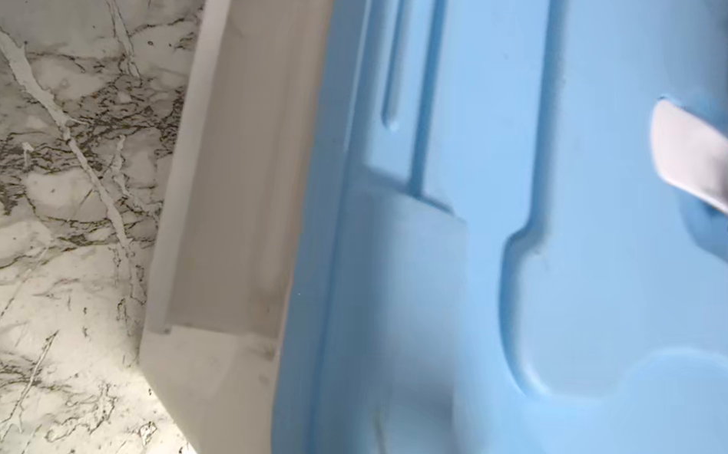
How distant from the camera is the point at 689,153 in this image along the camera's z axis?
18.3 centimetres

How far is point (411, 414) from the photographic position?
95mm

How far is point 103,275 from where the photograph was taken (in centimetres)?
22.8

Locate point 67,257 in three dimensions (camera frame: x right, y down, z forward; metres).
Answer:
(-0.135, 0.013, 0.218)

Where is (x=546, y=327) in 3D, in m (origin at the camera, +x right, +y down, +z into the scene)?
(0.041, 0.022, 0.129)

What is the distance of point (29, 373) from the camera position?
20.8 cm

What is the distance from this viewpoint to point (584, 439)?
0.139 meters

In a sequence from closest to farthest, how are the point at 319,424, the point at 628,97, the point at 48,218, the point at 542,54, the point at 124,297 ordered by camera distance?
the point at 319,424 → the point at 542,54 → the point at 628,97 → the point at 48,218 → the point at 124,297

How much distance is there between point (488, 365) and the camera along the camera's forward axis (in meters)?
0.116

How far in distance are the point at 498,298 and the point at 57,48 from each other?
210 millimetres

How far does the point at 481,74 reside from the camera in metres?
0.117

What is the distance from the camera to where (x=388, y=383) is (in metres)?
0.091

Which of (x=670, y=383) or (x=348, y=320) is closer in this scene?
(x=348, y=320)

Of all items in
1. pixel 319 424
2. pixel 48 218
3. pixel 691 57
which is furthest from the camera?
pixel 48 218

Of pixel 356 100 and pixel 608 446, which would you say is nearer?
pixel 356 100

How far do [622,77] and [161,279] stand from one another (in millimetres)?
195

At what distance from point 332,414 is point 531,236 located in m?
0.065

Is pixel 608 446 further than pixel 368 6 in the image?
Yes

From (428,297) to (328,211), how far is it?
25 mm

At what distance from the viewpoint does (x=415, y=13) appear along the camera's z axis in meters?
0.103

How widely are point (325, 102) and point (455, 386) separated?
0.057 m

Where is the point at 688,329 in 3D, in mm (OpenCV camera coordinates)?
(100, 30, 180)

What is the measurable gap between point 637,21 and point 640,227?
5.7 cm
